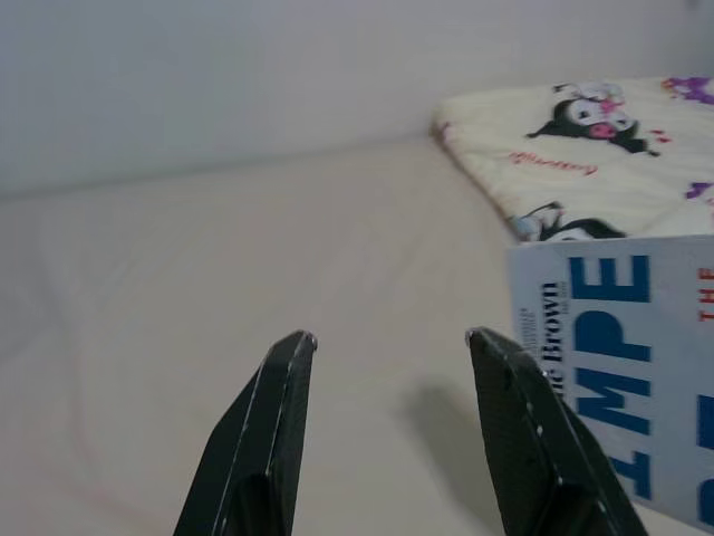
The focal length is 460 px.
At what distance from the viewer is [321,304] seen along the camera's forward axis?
0.599 meters

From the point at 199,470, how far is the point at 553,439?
5.5 centimetres

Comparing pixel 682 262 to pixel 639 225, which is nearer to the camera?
pixel 682 262

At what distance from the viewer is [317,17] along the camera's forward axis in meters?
0.782

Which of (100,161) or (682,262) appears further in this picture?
(100,161)

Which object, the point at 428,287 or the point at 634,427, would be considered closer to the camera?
the point at 634,427

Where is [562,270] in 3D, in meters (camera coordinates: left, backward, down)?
(-0.126, -0.287, 0.001)

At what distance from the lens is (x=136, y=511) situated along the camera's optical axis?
1.366 feet

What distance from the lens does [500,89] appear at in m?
0.915

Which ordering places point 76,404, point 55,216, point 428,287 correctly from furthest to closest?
point 55,216 → point 428,287 → point 76,404

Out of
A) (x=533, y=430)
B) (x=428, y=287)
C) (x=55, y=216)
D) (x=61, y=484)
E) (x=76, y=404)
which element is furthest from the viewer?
(x=55, y=216)

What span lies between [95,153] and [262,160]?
29.8cm

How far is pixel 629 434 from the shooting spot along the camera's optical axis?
0.278 meters

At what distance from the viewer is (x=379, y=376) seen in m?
0.506

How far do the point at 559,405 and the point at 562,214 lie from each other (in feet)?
2.022

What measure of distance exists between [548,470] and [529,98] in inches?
37.42

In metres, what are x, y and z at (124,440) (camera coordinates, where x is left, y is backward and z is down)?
(0.244, -0.468, 0.176)

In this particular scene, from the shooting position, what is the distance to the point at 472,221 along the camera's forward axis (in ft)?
2.368

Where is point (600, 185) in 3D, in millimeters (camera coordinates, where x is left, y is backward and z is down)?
(-370, -705, -129)

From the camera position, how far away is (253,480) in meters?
0.067

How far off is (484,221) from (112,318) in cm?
55.3

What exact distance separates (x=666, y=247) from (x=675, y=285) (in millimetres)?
21

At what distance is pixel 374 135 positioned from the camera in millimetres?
919
